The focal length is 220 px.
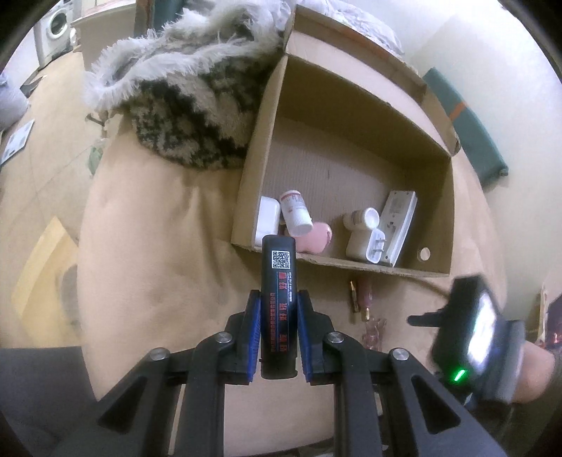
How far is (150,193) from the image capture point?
0.690 feet

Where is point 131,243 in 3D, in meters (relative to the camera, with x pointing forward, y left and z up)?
(0.187, 0.153, -0.004)

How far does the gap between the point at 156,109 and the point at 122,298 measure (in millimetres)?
213

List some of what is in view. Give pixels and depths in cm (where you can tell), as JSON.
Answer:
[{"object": "green cushion", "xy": [467, 130]}, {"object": "white plug", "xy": [365, 246], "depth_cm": 25.2}, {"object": "open cardboard box", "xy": [351, 262]}, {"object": "slim black case", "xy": [279, 267], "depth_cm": 11.5}, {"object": "white power strip", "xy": [400, 221], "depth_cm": 27.0}, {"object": "fuzzy patterned blanket", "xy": [190, 105], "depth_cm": 18.8}]

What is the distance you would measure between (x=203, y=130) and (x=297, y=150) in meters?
0.121

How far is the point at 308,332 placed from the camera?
84mm

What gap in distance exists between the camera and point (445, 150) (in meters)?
0.232

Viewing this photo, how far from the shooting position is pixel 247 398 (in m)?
0.177

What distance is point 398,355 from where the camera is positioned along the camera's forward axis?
0.210 ft

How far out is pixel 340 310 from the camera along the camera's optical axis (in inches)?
9.80

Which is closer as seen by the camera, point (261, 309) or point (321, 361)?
point (321, 361)

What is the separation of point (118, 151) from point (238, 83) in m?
0.178

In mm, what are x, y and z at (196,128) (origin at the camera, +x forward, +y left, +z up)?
(211, 94, 126)

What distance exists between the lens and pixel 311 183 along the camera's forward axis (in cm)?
26.9

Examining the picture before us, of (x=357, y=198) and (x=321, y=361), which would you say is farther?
(x=357, y=198)

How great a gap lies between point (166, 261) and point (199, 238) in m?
0.042

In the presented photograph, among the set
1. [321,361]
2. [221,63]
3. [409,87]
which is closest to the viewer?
[321,361]

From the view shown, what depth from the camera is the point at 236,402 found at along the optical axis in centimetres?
17.2
